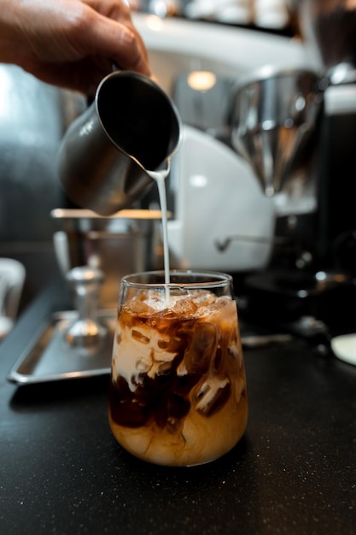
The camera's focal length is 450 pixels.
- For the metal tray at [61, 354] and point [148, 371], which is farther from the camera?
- The metal tray at [61, 354].
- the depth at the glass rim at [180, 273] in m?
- 0.293 m.
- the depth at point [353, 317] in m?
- 0.457 m.
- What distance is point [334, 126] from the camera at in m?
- 0.500 m.
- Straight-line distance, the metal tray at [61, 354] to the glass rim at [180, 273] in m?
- 0.167 m.
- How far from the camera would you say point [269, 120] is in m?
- 0.537 m.
